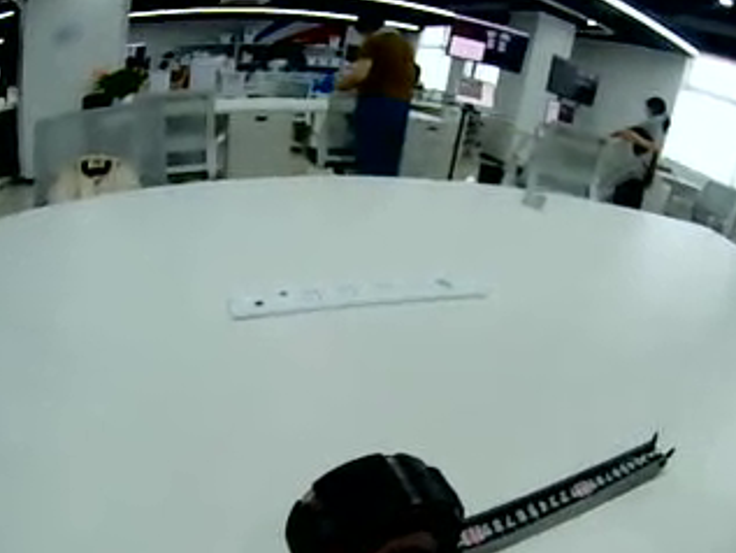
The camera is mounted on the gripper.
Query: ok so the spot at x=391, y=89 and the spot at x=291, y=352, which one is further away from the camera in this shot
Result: the spot at x=391, y=89
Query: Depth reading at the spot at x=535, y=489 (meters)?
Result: about 0.31 meters
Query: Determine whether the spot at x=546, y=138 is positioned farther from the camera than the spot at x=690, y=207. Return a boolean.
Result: false
